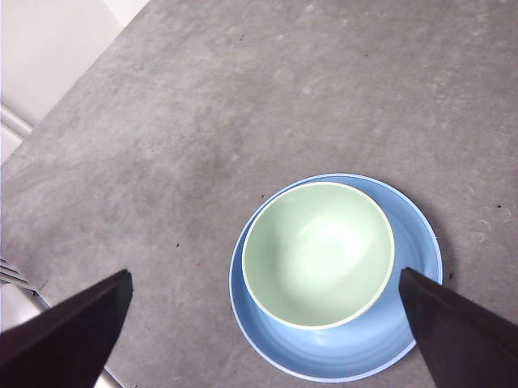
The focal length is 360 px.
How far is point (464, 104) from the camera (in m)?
0.40
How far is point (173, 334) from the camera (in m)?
0.39
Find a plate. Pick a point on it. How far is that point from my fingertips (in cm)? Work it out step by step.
Where the fingertips would meet: at (268, 280), depth ~ 12.3 cm
Plate: at (380, 347), depth ~ 31.0 cm
Ahead = object depth - fingertip depth = 31.0 - 12.3 = 18.7 cm
Right of the fingertips ~ 9.6 cm
Down from the fingertips ~ 10.1 cm
Total distance = sqrt(ahead**2 + right**2 + down**2) = sqrt(18.7**2 + 9.6**2 + 10.1**2) = 23.3 cm
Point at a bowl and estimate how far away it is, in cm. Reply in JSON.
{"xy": [317, 254], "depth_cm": 37.3}
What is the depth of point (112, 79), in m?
0.71
